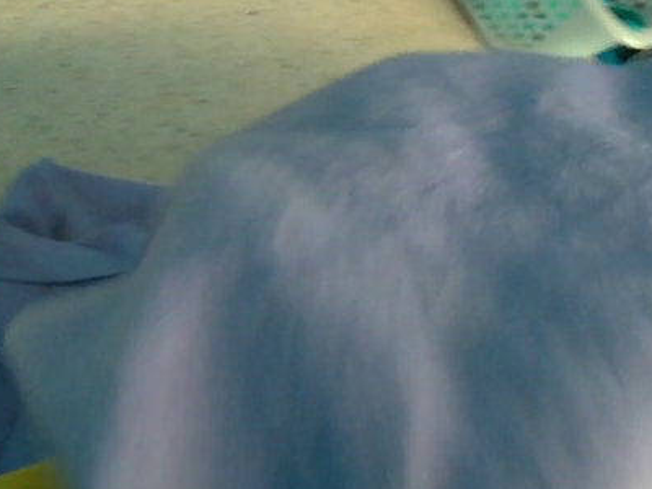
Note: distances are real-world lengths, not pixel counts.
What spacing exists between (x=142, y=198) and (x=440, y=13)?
1.129 ft

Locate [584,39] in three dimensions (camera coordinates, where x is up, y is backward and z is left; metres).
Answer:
(0.150, -0.478, -0.188)

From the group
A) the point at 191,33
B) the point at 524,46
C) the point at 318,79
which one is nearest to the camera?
the point at 191,33

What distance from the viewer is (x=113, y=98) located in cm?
33.2

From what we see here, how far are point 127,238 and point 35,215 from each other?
42 millimetres

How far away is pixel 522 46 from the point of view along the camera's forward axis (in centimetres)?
52.1

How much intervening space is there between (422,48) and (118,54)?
0.255 metres

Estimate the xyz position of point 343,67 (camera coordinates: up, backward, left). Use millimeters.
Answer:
(124, -445, -11)

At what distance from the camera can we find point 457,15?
55.4 centimetres

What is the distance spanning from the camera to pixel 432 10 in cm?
53.8

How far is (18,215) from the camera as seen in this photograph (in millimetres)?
265

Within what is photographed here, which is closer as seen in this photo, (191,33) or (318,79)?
(191,33)

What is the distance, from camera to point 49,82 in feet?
1.032

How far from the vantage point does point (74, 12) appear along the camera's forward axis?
340 millimetres

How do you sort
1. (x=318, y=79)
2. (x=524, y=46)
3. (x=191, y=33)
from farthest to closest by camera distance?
1. (x=524, y=46)
2. (x=318, y=79)
3. (x=191, y=33)

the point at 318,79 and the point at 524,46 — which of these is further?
the point at 524,46

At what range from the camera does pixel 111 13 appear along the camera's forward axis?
35.4cm

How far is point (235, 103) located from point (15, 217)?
0.517ft

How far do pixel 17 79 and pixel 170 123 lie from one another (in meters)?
0.083

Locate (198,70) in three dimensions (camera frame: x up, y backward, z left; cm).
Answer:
(10.4, -37.3, 7.7)

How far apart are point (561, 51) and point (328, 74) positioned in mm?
191

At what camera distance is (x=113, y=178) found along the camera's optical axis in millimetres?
309
